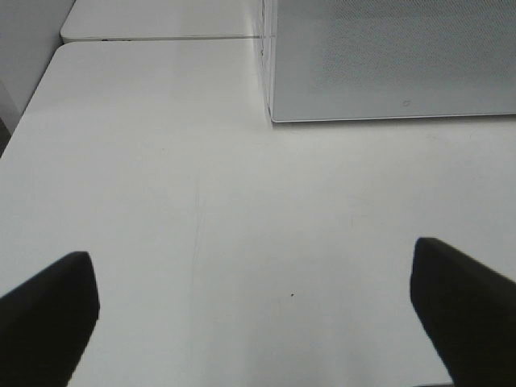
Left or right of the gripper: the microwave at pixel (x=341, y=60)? Right.
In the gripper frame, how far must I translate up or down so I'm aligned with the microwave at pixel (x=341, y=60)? Up 1.3 in.
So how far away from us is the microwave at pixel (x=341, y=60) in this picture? Roughly 18.7 in.
